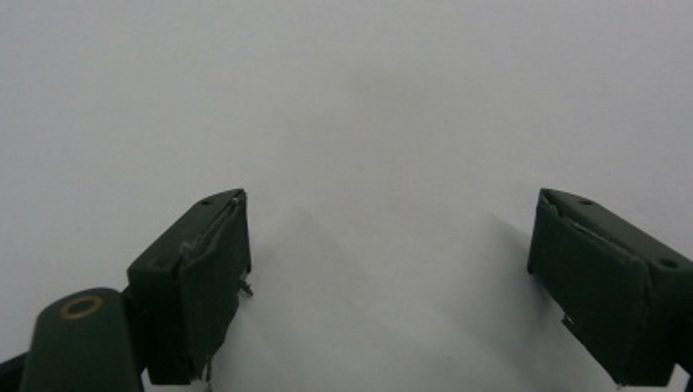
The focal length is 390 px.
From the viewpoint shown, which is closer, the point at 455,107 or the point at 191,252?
the point at 191,252

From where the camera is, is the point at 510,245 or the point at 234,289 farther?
the point at 510,245

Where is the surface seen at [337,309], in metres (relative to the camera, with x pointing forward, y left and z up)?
(0.102, 0.002, -0.030)

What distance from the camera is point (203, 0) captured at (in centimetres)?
16.0

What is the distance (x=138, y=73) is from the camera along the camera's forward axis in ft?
0.465

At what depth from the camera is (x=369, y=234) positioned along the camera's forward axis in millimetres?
111

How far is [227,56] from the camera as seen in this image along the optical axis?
14.5 cm

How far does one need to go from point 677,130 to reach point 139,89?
0.184 m

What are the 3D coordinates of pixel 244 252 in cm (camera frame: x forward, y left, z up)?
(9.7, 2.5, -1.4)

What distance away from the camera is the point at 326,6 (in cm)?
15.7

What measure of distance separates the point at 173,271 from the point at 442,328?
6.7 centimetres

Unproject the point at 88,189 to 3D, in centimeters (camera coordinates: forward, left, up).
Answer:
(12.0, 7.9, 0.2)

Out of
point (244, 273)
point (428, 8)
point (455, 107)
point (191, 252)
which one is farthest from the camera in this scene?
point (428, 8)

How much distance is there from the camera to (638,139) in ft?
0.402

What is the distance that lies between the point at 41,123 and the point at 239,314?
0.098 meters

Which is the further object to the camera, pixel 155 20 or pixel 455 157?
pixel 155 20

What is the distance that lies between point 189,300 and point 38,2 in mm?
173

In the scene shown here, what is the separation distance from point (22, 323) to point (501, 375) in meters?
0.123

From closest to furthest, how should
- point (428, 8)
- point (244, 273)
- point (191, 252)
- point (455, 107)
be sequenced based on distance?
point (191, 252), point (244, 273), point (455, 107), point (428, 8)

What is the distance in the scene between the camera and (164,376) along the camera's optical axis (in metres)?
0.068

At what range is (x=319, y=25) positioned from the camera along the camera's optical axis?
151 millimetres

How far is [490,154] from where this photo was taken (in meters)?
0.121
